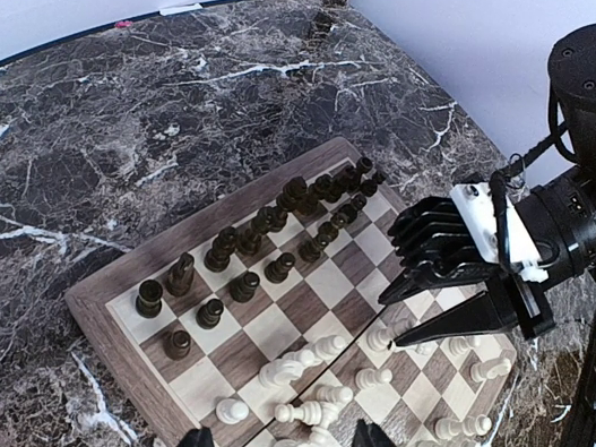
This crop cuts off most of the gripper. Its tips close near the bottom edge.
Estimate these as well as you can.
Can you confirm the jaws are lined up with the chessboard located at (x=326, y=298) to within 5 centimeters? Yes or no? no
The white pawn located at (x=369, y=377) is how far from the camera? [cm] 25.3 centimeters
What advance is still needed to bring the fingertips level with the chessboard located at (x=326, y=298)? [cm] 17.8 centimeters
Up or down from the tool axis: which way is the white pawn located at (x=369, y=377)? down
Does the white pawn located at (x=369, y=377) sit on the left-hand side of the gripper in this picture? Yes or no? no
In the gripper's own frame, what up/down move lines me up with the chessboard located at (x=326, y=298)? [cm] down: 6.8 centimeters
